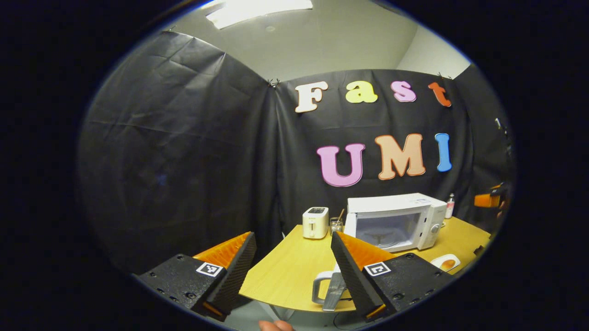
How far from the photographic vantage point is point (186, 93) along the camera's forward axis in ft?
1.479

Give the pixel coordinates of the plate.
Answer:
(445, 263)

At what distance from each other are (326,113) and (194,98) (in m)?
0.845

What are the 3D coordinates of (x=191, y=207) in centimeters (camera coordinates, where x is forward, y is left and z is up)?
(47.1, 41.9, -18.1)

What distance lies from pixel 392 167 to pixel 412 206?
45.5cm

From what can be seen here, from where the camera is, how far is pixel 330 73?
0.999m

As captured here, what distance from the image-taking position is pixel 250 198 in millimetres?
790

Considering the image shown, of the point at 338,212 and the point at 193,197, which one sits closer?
the point at 193,197

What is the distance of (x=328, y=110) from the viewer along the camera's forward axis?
96.2cm

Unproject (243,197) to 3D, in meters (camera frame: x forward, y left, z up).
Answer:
(0.748, 0.274, -0.182)

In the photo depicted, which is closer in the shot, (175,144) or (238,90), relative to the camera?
(175,144)

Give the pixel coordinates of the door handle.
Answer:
(320,287)

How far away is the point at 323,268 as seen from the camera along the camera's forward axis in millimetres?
423

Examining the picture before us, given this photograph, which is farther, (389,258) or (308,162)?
(308,162)

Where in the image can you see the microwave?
(395, 218)

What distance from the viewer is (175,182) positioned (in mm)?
427

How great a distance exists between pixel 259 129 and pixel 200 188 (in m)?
0.588

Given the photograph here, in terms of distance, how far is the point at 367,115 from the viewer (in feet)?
2.780

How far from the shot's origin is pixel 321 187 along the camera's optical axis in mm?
948

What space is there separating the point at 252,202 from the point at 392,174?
0.883 m

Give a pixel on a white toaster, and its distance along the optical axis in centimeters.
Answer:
(315, 222), 67.4 centimeters
